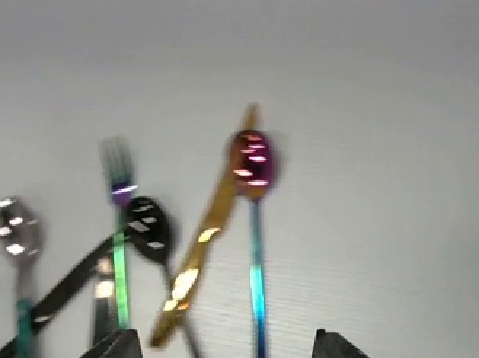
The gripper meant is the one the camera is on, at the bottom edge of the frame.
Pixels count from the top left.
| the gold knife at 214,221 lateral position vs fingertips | left: 0.9 centimetres |
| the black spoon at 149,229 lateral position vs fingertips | left: 5.9 centimetres |
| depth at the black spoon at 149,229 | 44.8 centimetres |
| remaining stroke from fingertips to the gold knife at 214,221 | 23.8 centimetres |
